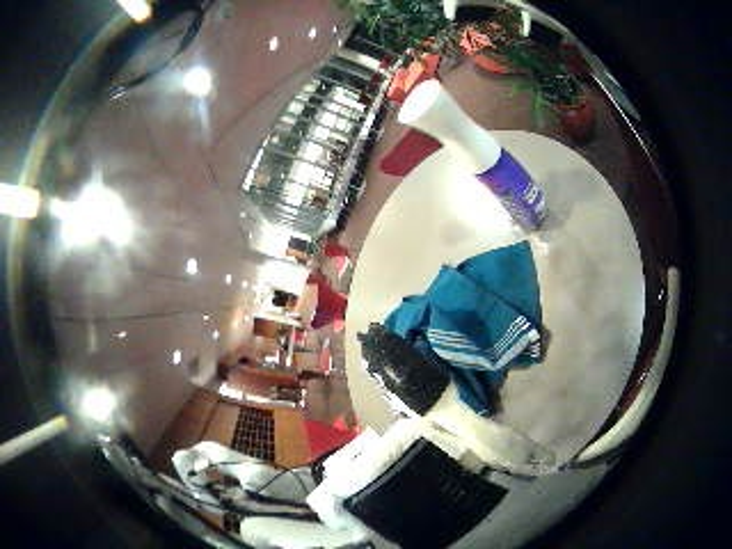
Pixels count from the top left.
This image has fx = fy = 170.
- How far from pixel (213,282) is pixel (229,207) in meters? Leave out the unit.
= 1.771
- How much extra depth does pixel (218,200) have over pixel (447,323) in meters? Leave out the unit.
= 2.305
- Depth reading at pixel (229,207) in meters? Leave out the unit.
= 3.022
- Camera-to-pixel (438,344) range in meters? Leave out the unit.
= 0.228
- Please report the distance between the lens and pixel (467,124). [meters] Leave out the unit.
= 0.121
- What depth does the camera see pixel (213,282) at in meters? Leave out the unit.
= 3.221
